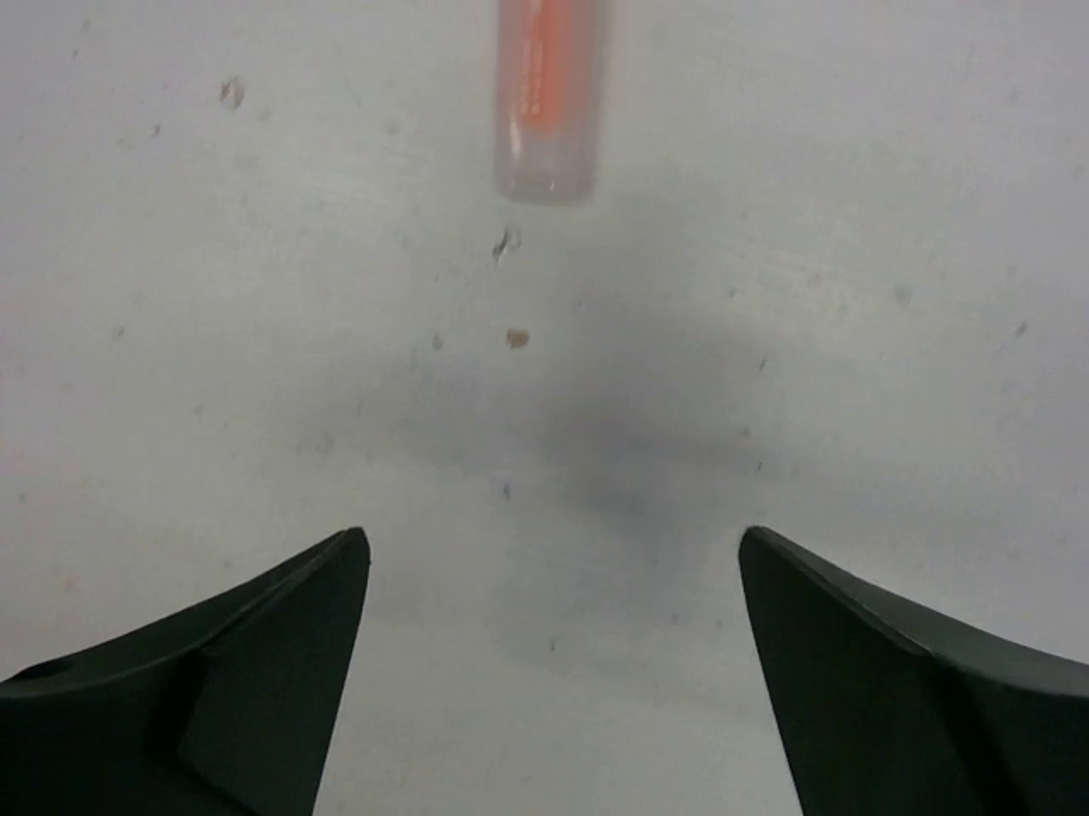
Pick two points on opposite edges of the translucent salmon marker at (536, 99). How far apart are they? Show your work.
Real size: about 2.8 cm
Endpoints: (496, 99), (598, 101)
Apparent size = sqrt((598 - 496)^2 + (101 - 99)^2) = 102 px
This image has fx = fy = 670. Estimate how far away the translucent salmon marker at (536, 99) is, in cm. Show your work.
Depth = focal length * real size / apparent size = 670 * 2.8 / 102 = 18.4 cm
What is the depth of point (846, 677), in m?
0.095
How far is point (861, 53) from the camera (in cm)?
17.1
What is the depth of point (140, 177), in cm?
19.8
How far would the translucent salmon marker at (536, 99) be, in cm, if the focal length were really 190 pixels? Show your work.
Depth = focal length * real size / apparent size = 190 * 2.8 / 102 = 5.2 cm
